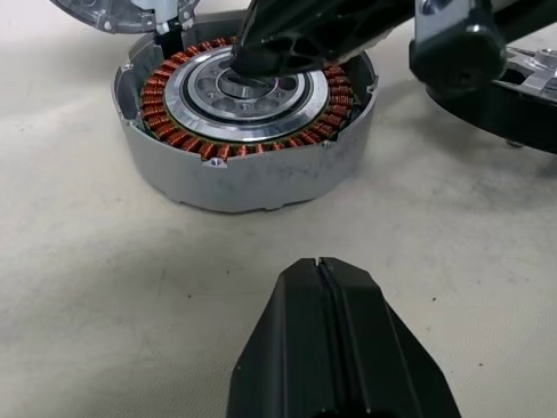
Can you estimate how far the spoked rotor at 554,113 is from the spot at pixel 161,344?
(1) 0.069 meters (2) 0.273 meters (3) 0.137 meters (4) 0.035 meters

3

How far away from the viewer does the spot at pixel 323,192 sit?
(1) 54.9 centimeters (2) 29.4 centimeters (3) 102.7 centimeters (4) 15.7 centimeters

4

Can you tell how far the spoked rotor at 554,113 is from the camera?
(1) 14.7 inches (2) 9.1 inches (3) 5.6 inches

3

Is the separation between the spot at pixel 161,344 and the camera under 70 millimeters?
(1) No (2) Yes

1

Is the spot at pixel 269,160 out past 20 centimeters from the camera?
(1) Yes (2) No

2

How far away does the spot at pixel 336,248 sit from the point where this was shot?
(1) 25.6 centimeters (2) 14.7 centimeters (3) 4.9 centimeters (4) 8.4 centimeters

2

